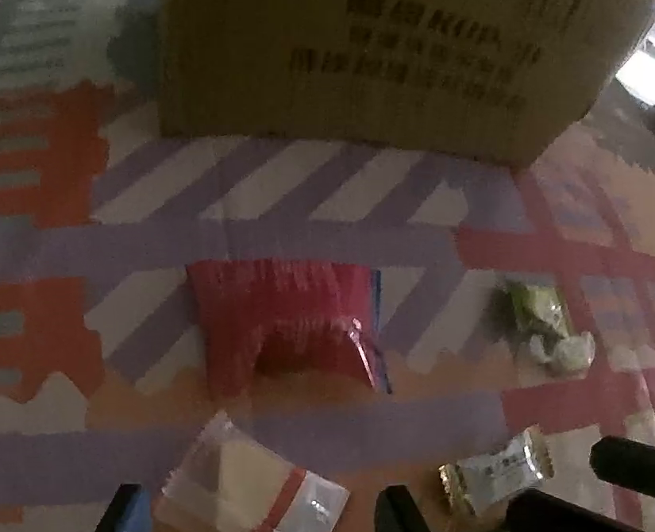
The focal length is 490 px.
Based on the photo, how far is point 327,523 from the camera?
0.155 metres

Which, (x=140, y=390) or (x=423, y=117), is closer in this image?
(x=140, y=390)

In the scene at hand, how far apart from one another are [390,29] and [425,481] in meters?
0.189

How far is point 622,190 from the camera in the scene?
14.20 inches

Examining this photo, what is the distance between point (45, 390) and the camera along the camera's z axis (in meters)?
0.150

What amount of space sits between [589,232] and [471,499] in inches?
8.46

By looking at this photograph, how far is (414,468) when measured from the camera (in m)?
0.179

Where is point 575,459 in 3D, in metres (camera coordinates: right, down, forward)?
(0.127, 0.088, 0.208)

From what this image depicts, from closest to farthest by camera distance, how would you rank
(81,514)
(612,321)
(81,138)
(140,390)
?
(81,514) → (140,390) → (81,138) → (612,321)

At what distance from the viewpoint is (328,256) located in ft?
0.716

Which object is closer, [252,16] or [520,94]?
[252,16]

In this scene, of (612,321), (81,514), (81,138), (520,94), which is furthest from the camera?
(612,321)

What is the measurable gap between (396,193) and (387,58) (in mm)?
73

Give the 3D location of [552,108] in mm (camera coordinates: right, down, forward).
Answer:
(130, -96, 252)

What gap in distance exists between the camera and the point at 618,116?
0.452m

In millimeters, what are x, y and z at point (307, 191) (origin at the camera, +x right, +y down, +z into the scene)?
(-9, -36, 235)

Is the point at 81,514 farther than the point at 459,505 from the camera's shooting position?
No

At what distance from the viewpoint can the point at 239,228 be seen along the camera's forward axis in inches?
8.33

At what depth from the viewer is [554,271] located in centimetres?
26.8

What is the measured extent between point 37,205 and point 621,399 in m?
0.319

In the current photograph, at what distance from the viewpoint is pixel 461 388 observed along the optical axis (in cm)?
20.5

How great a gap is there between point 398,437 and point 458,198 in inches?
5.68

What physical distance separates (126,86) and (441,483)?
0.251 m
